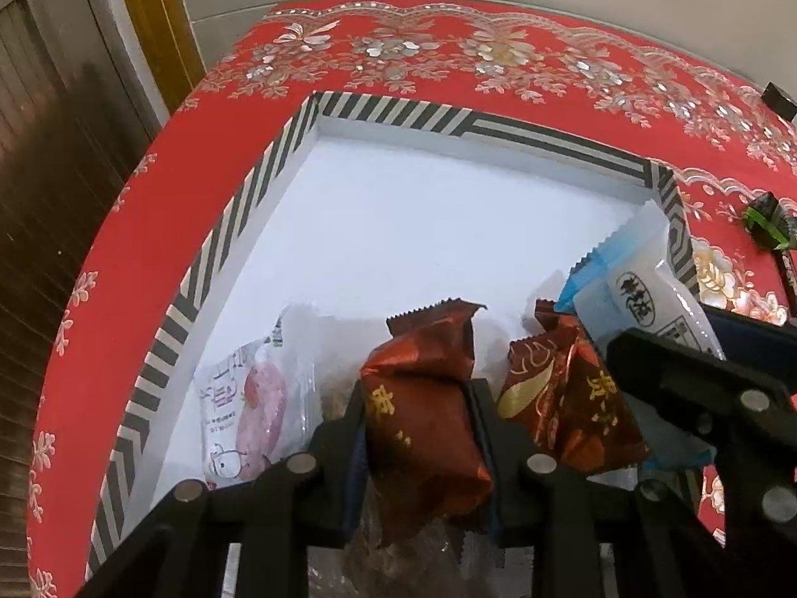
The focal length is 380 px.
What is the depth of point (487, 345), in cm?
16.8
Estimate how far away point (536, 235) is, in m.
0.20
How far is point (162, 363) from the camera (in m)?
0.13
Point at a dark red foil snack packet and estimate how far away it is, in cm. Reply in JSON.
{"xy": [424, 424], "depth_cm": 8.9}
